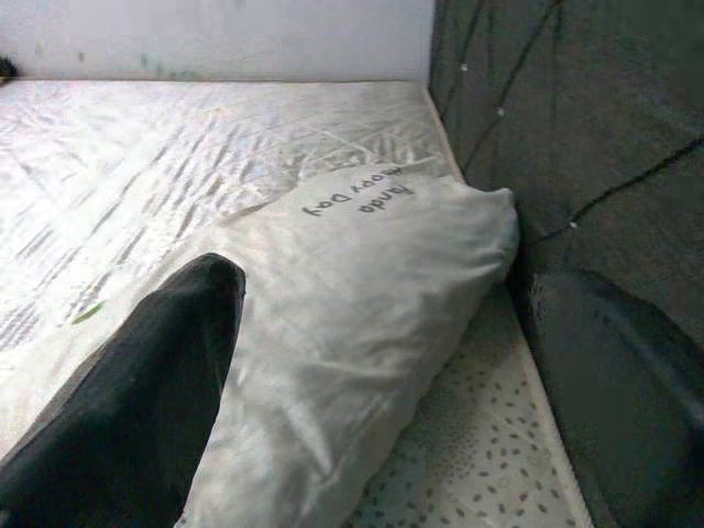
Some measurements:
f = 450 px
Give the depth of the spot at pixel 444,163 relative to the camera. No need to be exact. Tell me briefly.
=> The estimated depth of the spot at pixel 444,163 from the camera is 93 centimetres.
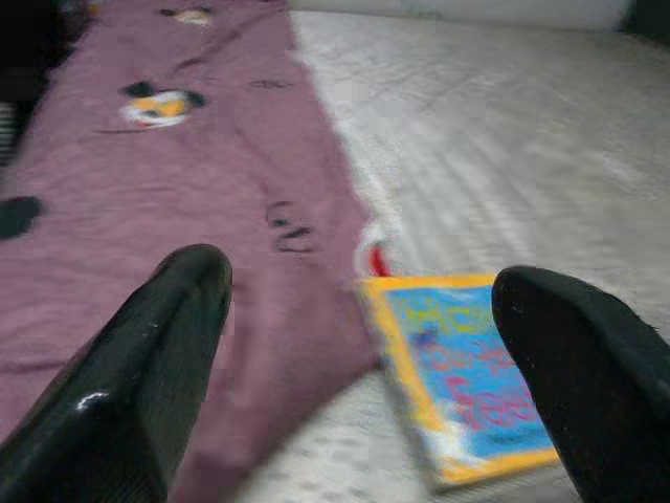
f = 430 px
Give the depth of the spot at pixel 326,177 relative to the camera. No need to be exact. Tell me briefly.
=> The estimated depth of the spot at pixel 326,177 from the camera is 53 centimetres.
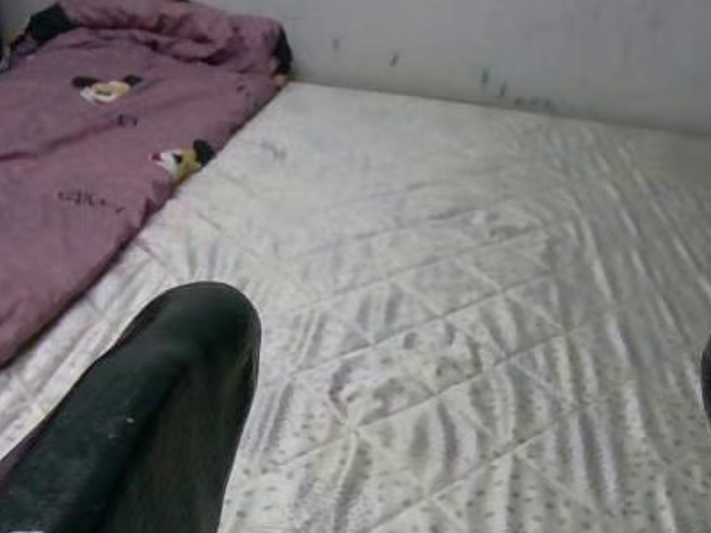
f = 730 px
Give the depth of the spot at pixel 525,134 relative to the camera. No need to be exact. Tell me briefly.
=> The estimated depth of the spot at pixel 525,134 from the camera is 133 centimetres.
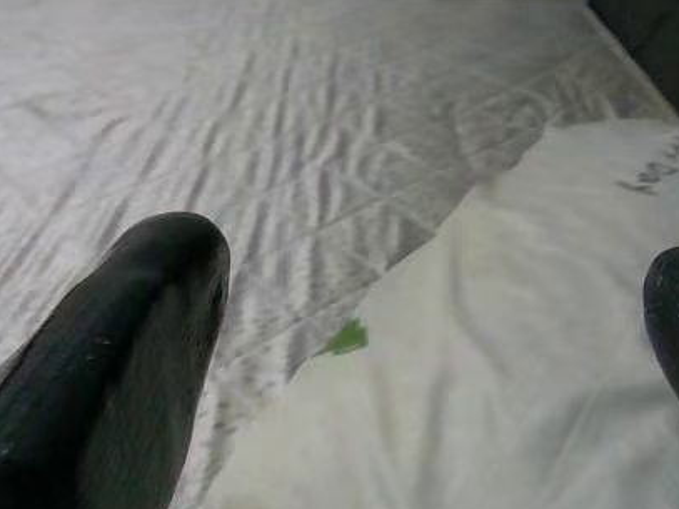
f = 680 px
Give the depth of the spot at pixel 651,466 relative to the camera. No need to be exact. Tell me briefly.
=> The estimated depth of the spot at pixel 651,466 from the camera is 32 centimetres.
